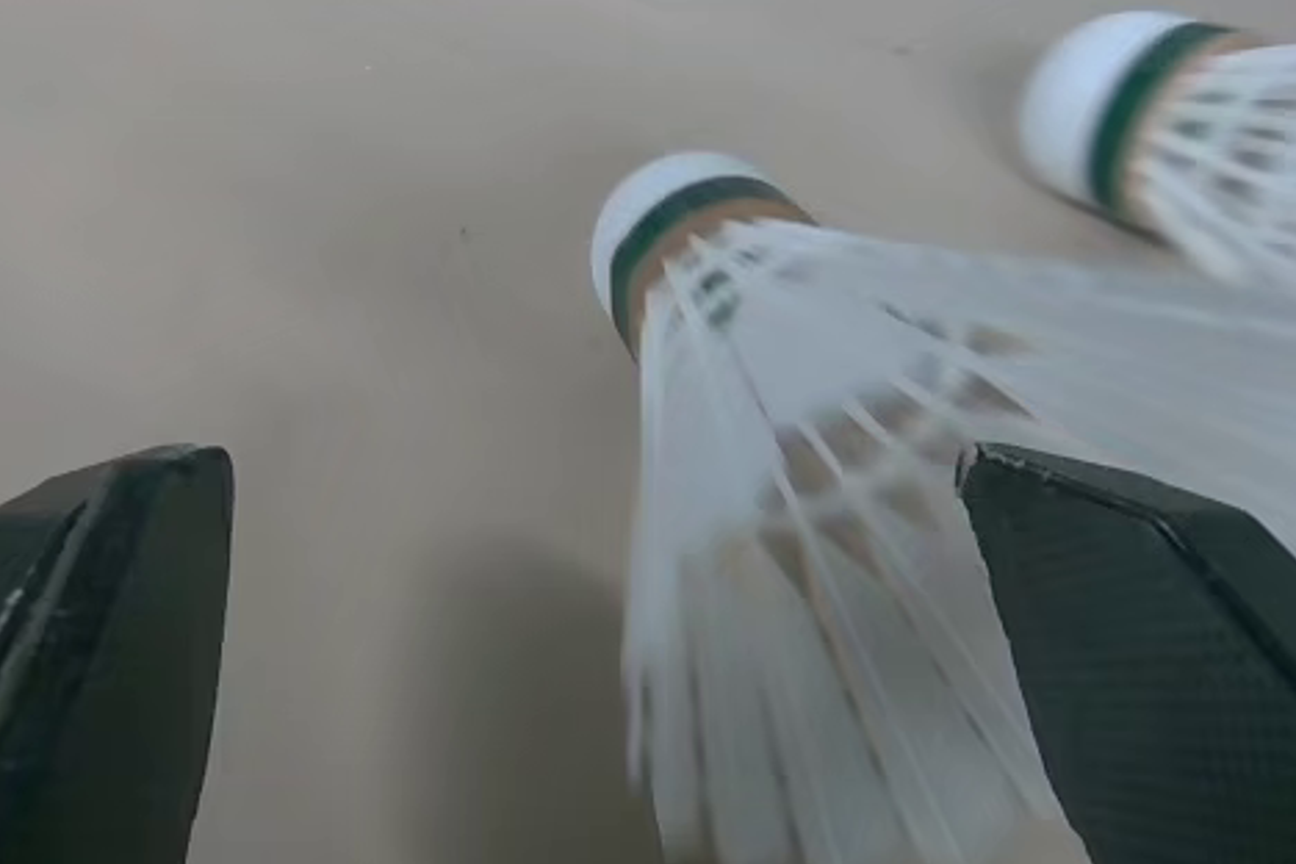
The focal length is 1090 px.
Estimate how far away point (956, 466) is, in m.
0.11
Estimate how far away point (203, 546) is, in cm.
8.7
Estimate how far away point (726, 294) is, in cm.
11.9
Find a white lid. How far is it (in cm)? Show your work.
Position in the image: (1070, 92)
Edges: (1040, 179), (1132, 11)
Size in the image = √((1132 − 1040)² + (179 − 11)²) = 192 px
Real size ≈ 2.8 cm
Distance from the camera = focal length × real size ÷ size in the image = 1090 × 2.8 ÷ 192 = 15.9 cm
